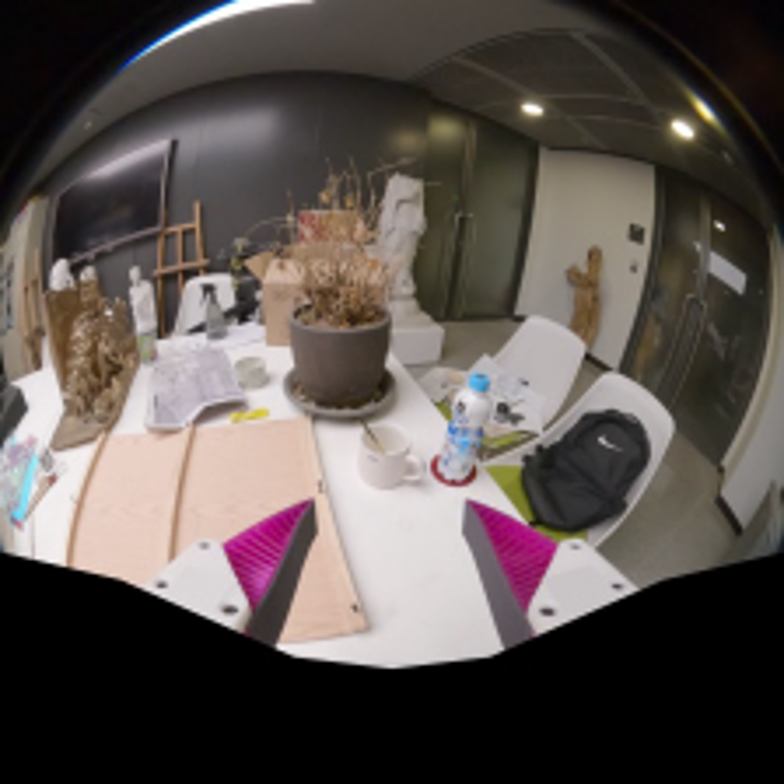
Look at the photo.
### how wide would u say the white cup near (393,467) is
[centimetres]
9.2

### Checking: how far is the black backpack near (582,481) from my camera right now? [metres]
0.775

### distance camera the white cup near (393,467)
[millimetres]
486

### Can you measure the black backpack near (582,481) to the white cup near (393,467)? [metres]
0.664

